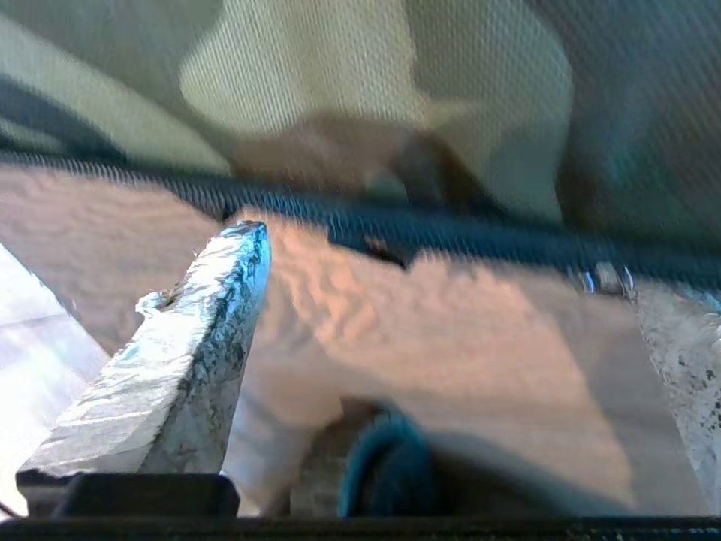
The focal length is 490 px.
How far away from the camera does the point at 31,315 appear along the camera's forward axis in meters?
0.681

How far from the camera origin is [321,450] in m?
0.407

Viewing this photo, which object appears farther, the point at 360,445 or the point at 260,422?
the point at 260,422

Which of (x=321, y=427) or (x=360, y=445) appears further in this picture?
(x=321, y=427)

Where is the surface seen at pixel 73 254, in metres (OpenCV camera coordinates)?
(-0.296, -0.017, 0.532)

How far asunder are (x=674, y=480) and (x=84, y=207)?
0.553m

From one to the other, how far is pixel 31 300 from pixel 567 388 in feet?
2.108

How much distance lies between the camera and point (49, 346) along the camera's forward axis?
0.724 meters

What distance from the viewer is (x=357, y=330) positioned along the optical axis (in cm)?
40.8

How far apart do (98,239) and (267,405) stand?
9.62 inches

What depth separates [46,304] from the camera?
639 mm

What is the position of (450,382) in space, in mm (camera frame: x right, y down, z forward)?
(75, 93, 397)

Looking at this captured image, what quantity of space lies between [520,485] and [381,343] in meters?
0.201

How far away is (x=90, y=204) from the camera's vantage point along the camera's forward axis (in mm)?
461

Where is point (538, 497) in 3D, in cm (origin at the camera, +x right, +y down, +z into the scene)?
(17.0, 21.7, 44.7)

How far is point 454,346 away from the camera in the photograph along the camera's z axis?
1.208 ft

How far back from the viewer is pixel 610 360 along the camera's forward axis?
310 mm

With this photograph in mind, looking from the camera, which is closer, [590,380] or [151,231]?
[590,380]

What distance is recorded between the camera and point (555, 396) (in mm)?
354

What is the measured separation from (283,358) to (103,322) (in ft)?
0.853

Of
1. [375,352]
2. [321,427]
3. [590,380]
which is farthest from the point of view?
[321,427]

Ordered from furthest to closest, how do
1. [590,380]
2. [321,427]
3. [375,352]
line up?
1. [321,427]
2. [375,352]
3. [590,380]

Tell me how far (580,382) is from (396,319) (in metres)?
0.143
